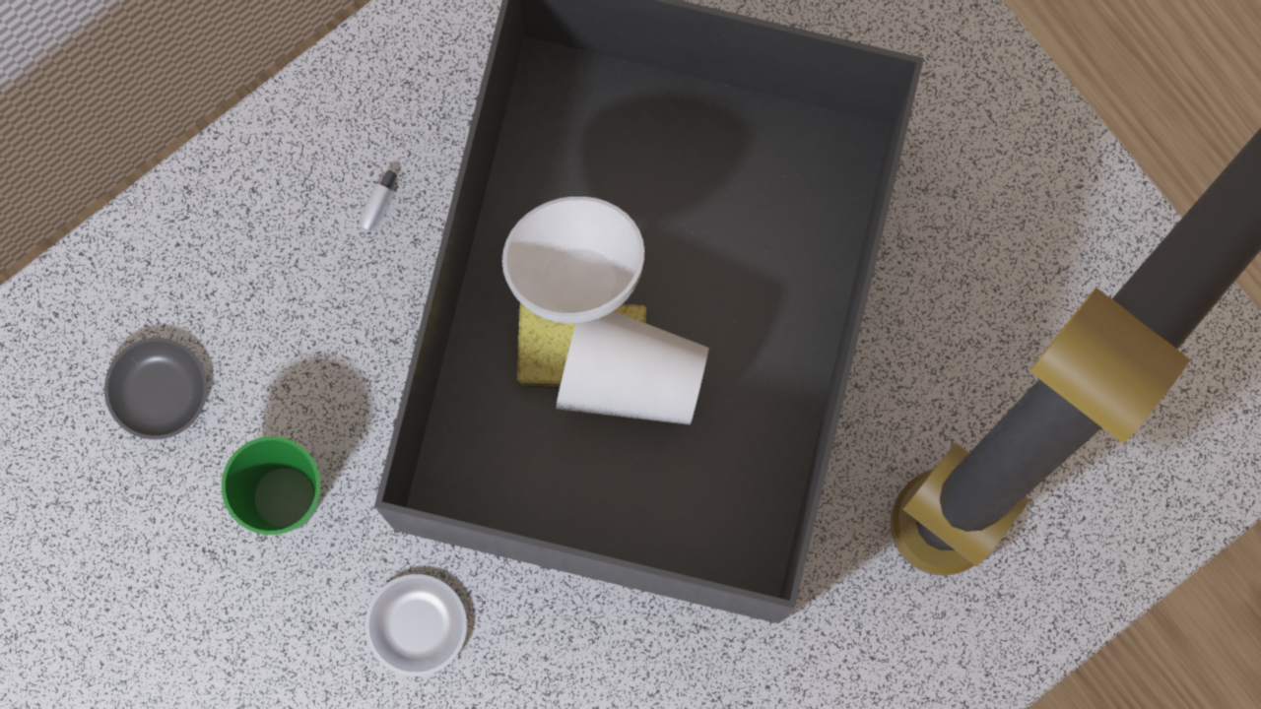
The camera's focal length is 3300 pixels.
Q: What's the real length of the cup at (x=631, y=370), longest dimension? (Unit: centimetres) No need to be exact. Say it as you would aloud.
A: ten centimetres
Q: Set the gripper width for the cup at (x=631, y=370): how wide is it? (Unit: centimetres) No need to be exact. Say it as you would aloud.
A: seven centimetres
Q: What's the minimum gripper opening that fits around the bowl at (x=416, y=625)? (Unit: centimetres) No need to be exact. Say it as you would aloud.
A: eight centimetres
